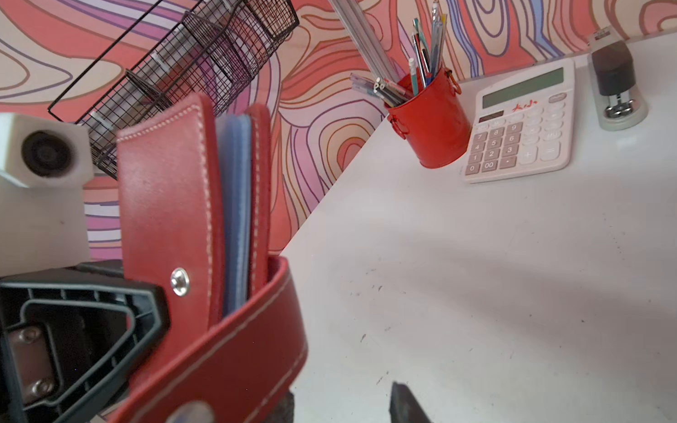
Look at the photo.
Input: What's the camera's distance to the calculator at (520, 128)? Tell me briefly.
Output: The calculator at (520, 128) has a depth from the camera of 38.8 cm.
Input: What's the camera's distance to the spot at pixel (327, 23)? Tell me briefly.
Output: The spot at pixel (327, 23) has a depth from the camera of 69.4 cm.
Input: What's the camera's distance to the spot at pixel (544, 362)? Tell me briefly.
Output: The spot at pixel (544, 362) has a depth from the camera of 23.6 cm.
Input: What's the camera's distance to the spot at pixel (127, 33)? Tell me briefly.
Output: The spot at pixel (127, 33) has a depth from the camera of 50.6 cm.
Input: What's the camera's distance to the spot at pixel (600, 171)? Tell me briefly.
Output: The spot at pixel (600, 171) has a depth from the camera of 30.9 cm.
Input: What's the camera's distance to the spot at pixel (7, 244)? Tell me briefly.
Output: The spot at pixel (7, 244) has a depth from the camera of 14.5 cm.
